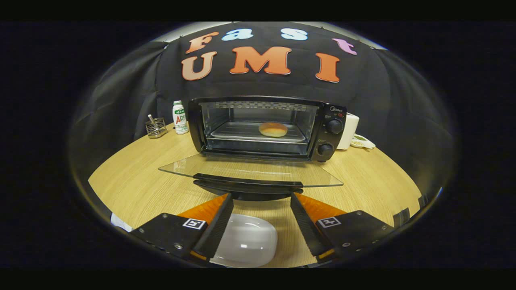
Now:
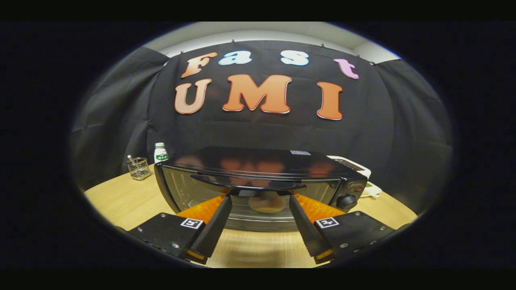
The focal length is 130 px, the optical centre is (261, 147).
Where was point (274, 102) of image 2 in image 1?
[276, 66]
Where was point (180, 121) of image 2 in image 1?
[189, 87]
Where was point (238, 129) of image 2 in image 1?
[244, 89]
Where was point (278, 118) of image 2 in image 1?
[281, 78]
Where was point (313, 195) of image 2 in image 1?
[303, 118]
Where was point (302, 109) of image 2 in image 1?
[302, 72]
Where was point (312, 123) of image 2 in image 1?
[312, 83]
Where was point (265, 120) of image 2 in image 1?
[268, 79]
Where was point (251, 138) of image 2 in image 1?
[257, 96]
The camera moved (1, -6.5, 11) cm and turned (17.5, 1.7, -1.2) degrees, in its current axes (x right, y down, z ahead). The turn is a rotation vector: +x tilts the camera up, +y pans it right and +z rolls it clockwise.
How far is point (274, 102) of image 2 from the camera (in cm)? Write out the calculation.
Same point in image 1: (276, 66)
Lens distortion: too large to triangulate
Depth ≈ 66.0 cm
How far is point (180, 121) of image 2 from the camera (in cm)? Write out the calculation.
Same point in image 1: (189, 87)
Lens distortion: too large to triangulate
Depth ≈ 73.6 cm
